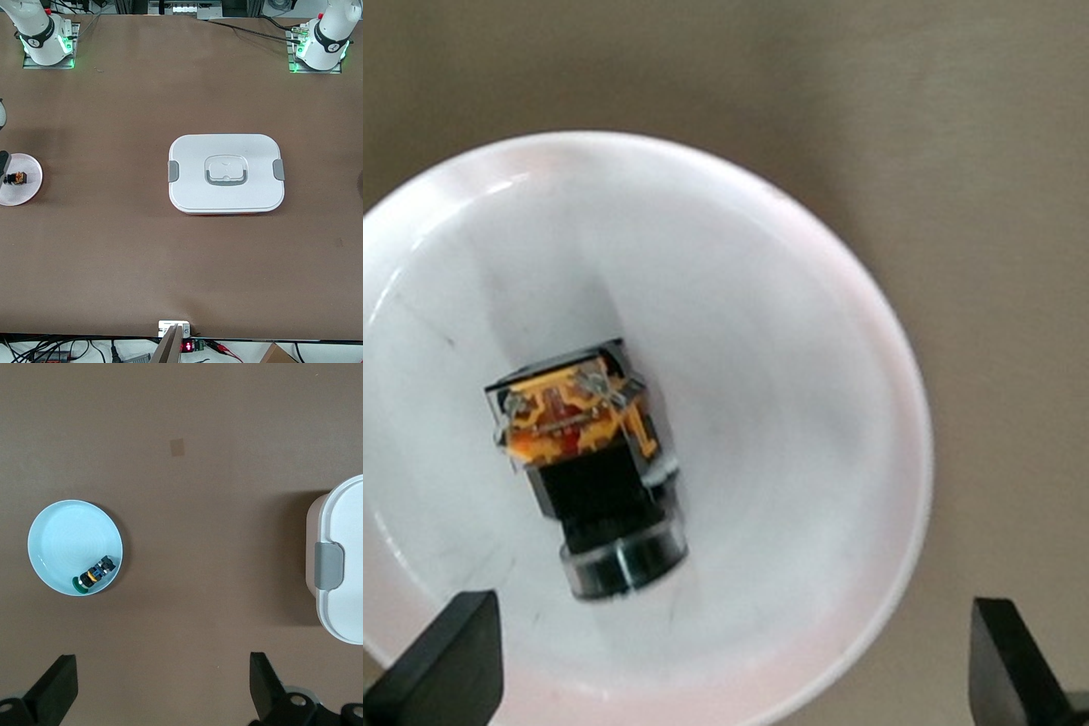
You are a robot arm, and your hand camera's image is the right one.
For alignment with the plate @ <854, 346>, is a left correction of the hand required? Reply YES or NO.
NO
The switch @ <589, 468> relative to the end effector axis, up/down, as seen from the wrist camera?
up by 1.6 centimetres
Which direction and how far sideways to align the fingertips with the switch @ <589, 468>?
left by 4.4 centimetres
How big a vertical shift, in the gripper frame, aims the gripper at the plate @ <854, 346>?
up by 4.6 centimetres
